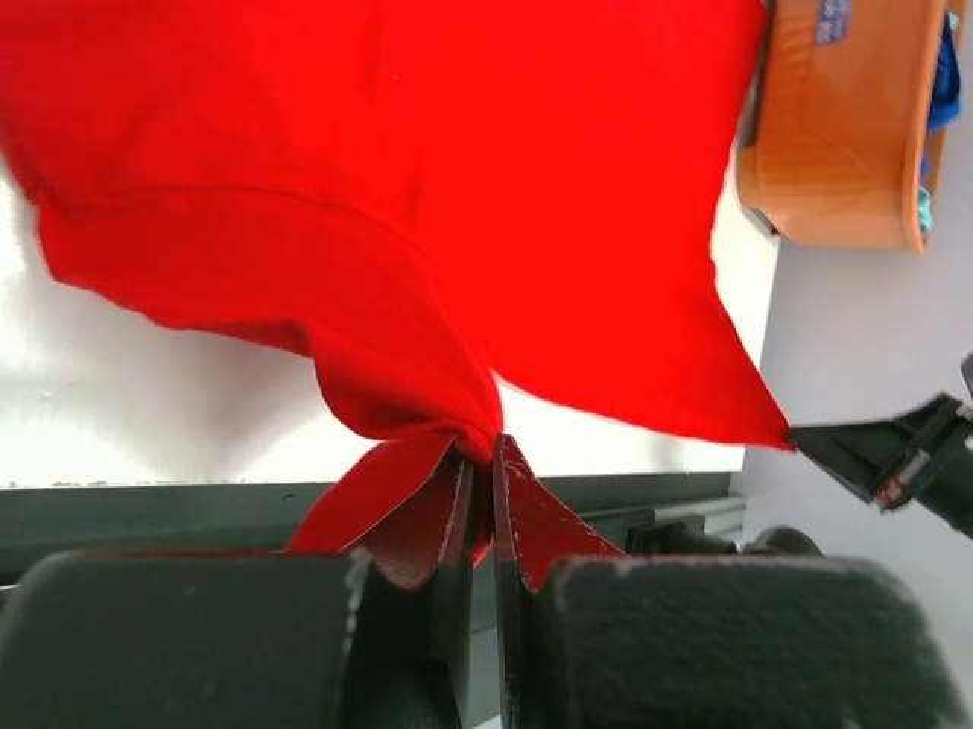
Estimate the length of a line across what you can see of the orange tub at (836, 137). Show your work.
Actual span ≈ 15.5 cm
Edge pixels: (759, 110), (925, 127)
Apparent span = √((925 − 759)² + (127 − 110)²) = 167 px
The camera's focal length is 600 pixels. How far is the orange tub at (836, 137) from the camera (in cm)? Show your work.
Depth = focal length × actual span / apparent span = 600 × 15.5 / 167 = 55.7 cm
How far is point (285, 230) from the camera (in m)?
0.228
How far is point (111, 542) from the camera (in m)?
0.215
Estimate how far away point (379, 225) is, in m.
0.262
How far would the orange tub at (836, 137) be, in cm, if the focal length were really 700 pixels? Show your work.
Depth = focal length × actual span / apparent span = 700 × 15.5 / 167 = 65.0 cm
